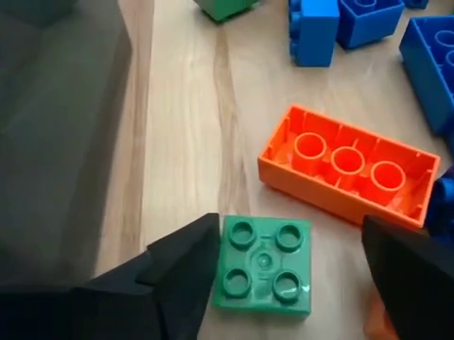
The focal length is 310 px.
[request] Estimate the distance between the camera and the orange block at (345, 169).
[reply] ~12.0 centimeters
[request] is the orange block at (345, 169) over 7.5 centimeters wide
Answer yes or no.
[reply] no
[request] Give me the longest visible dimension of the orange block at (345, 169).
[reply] ~5.9 centimeters
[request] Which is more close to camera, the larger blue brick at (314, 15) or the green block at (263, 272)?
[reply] the green block
